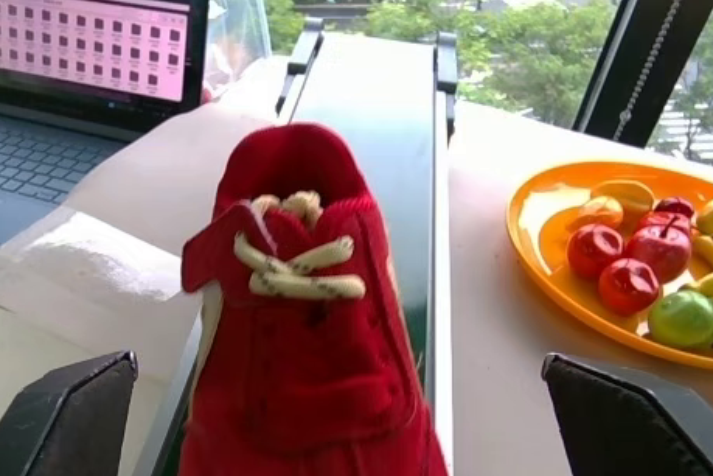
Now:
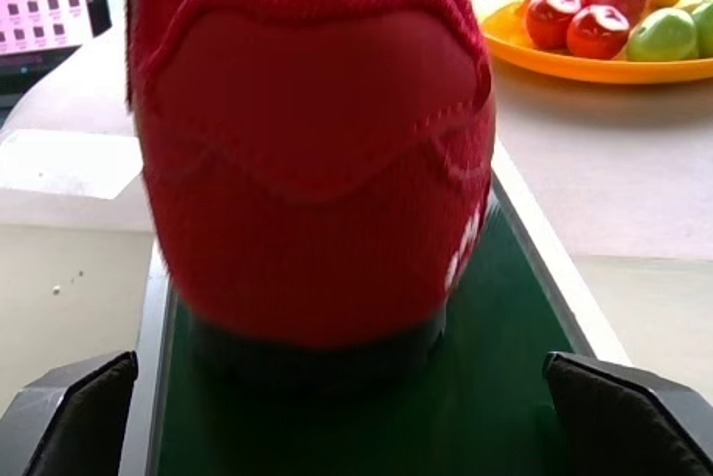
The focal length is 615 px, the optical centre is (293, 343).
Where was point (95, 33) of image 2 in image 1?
[185, 95]
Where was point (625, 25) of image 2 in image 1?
[654, 289]
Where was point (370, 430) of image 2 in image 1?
out of view
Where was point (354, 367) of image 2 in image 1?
out of view
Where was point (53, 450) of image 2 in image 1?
on the gripper
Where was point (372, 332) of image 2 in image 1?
out of view
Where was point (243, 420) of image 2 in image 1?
out of view
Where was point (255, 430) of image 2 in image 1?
out of view
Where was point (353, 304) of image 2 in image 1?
out of view
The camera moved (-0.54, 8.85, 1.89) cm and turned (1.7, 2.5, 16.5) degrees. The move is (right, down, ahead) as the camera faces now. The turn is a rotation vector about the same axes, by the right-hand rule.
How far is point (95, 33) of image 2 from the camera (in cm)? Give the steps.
Same point in image 1: (185, 95)
Lens distortion: small
With the camera's turn undone = (185, 95) rotated by (-1.7, -2.5, -16.5) degrees = (95, 158)
Parallax in y = 158 - 33 = 125 px
Pixels from centre = 158 - 343 = -185 px
Depth = (focal length * move down - pixels from centre * move ahead) / parallax = (615 * 8.85 - (-185) * 1.89) / 125 = (5442.75 - (-349.65)) / 125 = 5792.4 / 125 = 46.3 cm
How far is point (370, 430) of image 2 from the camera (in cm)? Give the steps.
Same point in image 1: out of view, so can't triangulate
Depth by eye ≈ 10.4 cm
